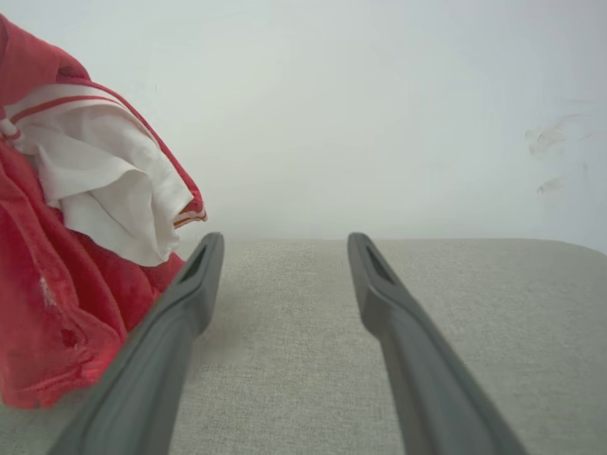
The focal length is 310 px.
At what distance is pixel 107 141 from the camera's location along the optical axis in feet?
0.587

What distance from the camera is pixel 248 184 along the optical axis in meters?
0.624

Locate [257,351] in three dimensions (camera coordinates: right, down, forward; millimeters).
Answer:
(-40, 109, 267)

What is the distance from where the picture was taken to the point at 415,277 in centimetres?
36.3

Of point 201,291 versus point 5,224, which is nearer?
point 201,291

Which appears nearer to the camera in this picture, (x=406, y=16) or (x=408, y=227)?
(x=406, y=16)

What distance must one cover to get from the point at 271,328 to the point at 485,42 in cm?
54.9

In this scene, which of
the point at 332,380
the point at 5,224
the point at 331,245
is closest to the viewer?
the point at 5,224

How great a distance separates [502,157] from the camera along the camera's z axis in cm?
56.6

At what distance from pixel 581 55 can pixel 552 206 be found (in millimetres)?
255

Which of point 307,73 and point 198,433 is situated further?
point 307,73

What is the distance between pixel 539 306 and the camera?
31.5 cm

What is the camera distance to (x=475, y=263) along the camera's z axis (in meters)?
0.392

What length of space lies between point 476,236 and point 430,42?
14.40 inches

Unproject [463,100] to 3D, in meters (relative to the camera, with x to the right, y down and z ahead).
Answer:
(0.271, -0.216, 0.536)

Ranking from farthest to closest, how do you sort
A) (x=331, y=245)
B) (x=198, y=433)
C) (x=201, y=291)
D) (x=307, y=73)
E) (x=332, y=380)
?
(x=307, y=73) → (x=331, y=245) → (x=332, y=380) → (x=198, y=433) → (x=201, y=291)

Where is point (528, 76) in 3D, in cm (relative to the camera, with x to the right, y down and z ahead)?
(36.7, -24.8, 51.4)

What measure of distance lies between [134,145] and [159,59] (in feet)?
1.548

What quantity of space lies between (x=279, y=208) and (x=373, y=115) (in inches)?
9.80

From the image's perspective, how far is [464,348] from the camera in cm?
26.7

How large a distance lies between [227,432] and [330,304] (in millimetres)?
151

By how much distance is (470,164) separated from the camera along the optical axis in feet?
1.889

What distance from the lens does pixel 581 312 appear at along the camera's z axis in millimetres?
304
